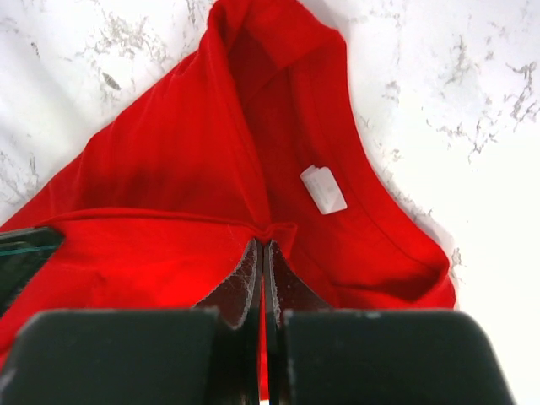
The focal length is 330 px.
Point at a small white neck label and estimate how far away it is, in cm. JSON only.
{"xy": [319, 181], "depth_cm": 17.5}
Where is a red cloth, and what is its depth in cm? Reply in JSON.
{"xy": [191, 175], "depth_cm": 19.5}
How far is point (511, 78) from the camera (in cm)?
14.5
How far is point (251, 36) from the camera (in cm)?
15.8
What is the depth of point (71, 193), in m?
0.226
